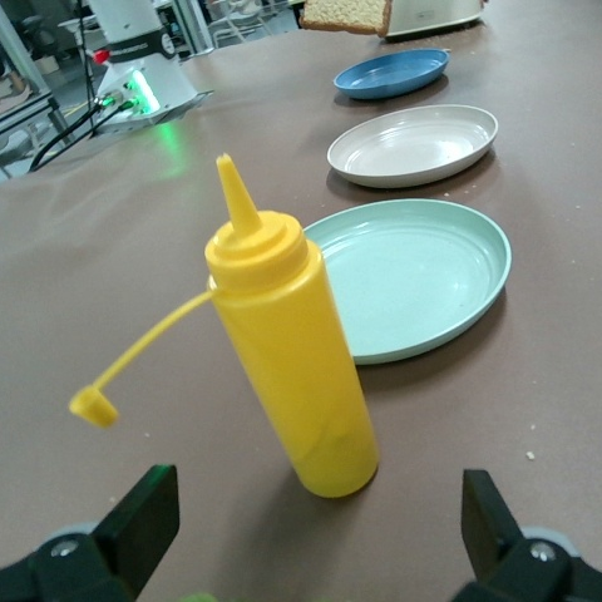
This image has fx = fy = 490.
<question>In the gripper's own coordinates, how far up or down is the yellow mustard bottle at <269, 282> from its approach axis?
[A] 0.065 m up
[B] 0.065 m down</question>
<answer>A</answer>
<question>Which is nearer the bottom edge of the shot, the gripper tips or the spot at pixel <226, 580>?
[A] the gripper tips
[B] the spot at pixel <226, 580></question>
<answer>B</answer>
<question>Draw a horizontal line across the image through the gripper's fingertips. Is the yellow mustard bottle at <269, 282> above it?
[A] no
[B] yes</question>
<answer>B</answer>
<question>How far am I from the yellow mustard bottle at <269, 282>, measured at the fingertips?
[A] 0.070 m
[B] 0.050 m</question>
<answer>A</answer>
